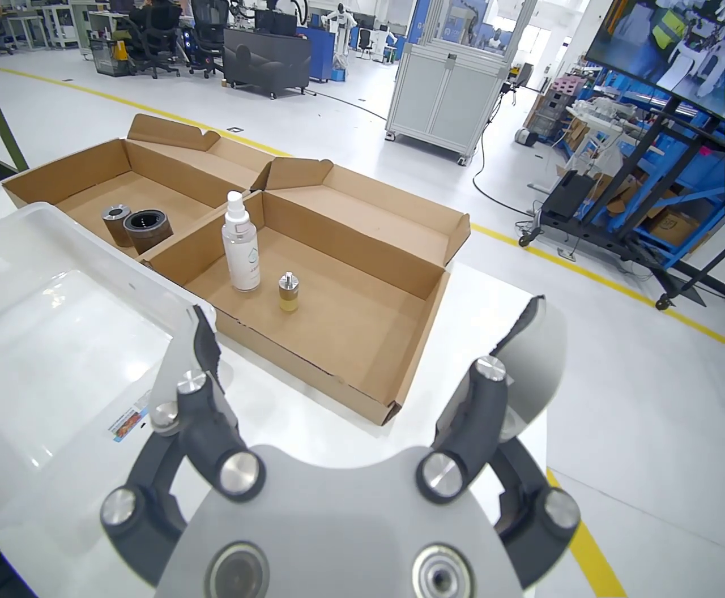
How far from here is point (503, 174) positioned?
244.1 centimetres

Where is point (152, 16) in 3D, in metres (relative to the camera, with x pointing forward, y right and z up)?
(2.890, -2.363, 3.181)

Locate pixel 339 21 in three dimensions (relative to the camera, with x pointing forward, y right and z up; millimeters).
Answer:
(3883, -188, 3982)

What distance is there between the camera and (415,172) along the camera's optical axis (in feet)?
7.116

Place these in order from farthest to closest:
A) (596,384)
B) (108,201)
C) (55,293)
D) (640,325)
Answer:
(640,325)
(596,384)
(108,201)
(55,293)

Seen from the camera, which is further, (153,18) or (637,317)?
(153,18)

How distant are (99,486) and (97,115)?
3.125 metres

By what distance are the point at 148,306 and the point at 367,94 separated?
14.492ft

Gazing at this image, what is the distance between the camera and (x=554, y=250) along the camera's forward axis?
5.542 ft

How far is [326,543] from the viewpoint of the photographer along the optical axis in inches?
1.84

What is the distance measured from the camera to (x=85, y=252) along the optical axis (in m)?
0.316

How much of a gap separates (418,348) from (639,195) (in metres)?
2.270

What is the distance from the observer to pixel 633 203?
5.254 ft

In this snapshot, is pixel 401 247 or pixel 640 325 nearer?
pixel 401 247

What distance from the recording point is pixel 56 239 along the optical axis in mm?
327

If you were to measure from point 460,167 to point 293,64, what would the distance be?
231.4 cm

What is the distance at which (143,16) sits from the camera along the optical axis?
2841 mm

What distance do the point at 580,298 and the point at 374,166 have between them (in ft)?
5.373

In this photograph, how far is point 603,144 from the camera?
4.960 feet

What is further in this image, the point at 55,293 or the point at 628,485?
the point at 628,485

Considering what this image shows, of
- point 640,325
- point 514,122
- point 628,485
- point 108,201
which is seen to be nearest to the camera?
point 108,201

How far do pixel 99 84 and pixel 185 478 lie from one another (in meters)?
4.329

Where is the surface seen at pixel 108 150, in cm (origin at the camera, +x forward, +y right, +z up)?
(48.1, -45.7, 25.3)
